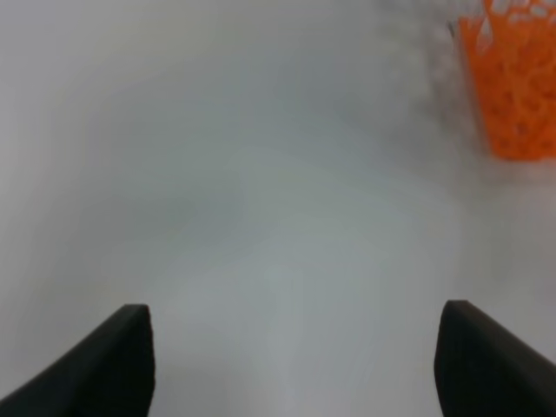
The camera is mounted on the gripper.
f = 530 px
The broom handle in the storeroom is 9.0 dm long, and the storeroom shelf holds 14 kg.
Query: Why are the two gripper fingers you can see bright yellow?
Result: They aren't yellow; the two gripper fingers in view are black.
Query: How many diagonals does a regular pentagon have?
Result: A regular pentagon has five diagonals.
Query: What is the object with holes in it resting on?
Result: The orange object with holes is on the pale, smooth surface.
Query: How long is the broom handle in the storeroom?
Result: The broom handle in the storeroom is 9.0 dm long.
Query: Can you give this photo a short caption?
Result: Mostly bare pale surface below a gripper
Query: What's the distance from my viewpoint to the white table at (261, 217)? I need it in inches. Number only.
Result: 15.6
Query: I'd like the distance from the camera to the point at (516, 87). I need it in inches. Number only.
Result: 15.9
